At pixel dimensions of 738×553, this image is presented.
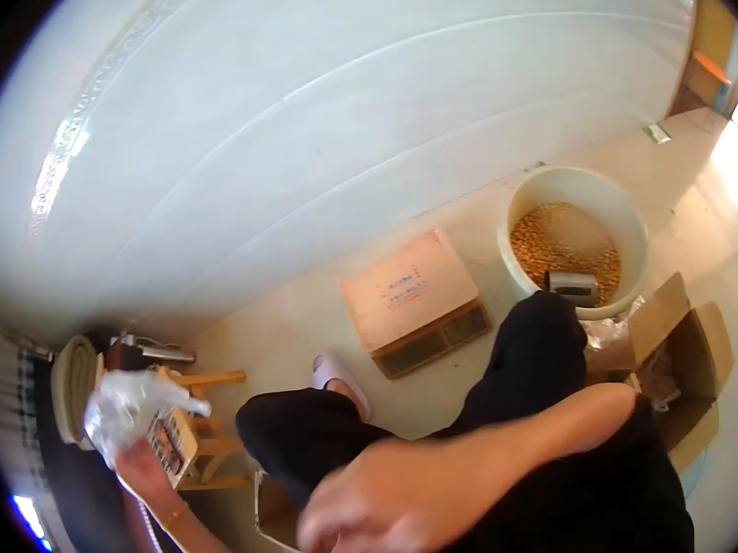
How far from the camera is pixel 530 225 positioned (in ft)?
2.002

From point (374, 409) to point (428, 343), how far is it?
0.895 feet

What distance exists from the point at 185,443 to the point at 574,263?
108.9 centimetres

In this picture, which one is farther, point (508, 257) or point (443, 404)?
point (443, 404)

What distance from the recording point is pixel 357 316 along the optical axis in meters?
0.762

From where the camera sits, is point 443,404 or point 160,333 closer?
point 443,404

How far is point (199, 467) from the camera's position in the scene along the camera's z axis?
0.651m

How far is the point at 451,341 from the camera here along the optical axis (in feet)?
2.366

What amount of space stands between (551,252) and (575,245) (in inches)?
2.59

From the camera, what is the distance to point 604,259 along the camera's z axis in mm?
496

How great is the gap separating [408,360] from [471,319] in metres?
0.201

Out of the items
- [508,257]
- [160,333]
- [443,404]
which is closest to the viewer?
[508,257]

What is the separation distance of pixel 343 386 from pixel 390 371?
0.142 metres

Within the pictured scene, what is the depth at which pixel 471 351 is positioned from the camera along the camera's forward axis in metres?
0.724

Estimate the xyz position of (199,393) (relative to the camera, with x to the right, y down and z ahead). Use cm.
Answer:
(-58.1, 38.8, 78.3)

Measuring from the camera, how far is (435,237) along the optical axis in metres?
0.748

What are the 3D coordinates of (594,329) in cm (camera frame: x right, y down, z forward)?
(60.9, 14.2, 58.6)

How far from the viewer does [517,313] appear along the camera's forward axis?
0.366 metres

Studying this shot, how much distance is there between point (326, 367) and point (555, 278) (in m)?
0.662

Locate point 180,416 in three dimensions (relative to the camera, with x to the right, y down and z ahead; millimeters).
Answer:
(-512, 363, 570)

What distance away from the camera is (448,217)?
0.934 m

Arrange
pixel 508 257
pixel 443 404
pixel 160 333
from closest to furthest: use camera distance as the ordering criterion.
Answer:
pixel 508 257
pixel 443 404
pixel 160 333
